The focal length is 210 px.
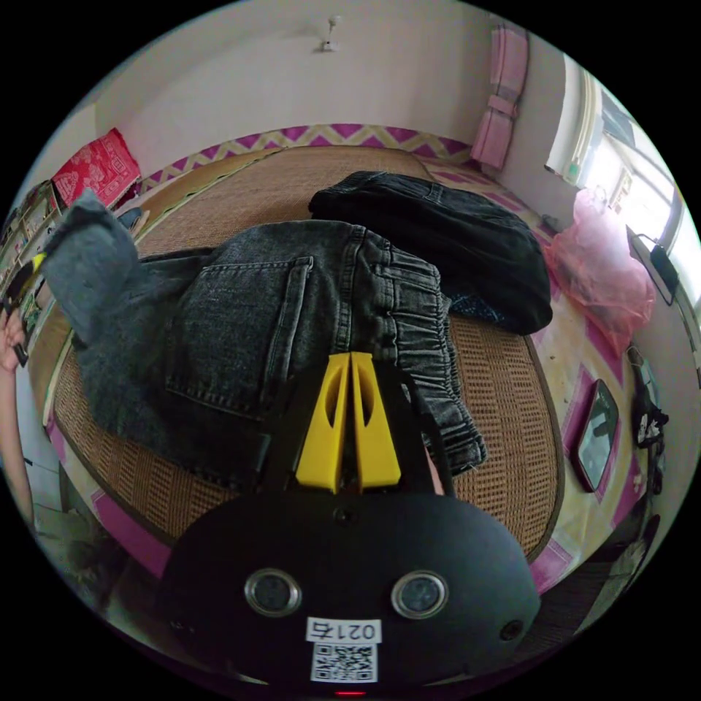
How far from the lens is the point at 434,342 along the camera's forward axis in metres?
0.220

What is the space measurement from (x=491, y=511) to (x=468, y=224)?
0.403 metres

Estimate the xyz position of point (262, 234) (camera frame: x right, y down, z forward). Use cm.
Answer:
(-13.1, -17.5, 25.4)

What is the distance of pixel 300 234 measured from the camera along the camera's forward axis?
0.826 ft

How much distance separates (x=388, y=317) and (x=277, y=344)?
0.383 feet

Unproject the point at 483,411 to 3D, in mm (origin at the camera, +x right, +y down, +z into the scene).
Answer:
(162, 70, 221)

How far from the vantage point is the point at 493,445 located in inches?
7.92

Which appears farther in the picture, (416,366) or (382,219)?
(382,219)

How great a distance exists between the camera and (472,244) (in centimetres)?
26.2

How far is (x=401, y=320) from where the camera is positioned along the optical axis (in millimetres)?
219

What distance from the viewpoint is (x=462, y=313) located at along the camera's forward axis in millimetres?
293

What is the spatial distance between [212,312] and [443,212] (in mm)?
370

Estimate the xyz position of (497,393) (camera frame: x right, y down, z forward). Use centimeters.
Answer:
(19.3, 5.1, 23.3)

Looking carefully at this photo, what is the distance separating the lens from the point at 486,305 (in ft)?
0.908

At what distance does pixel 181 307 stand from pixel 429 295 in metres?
0.312

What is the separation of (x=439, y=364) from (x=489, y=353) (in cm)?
11.7

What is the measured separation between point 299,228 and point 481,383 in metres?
0.326

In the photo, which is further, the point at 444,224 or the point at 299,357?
the point at 444,224

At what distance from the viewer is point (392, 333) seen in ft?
0.697

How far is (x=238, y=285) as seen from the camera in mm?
220
